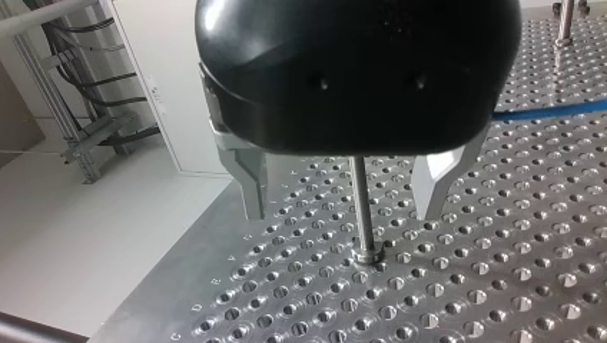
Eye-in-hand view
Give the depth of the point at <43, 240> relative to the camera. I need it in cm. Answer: 160.1 cm
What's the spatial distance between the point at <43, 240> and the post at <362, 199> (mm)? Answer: 1705 mm
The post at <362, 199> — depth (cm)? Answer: 23.2 cm
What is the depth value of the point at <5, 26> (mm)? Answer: 1403 mm
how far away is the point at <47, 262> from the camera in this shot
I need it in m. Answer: 1.491 m
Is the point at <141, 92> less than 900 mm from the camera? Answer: no
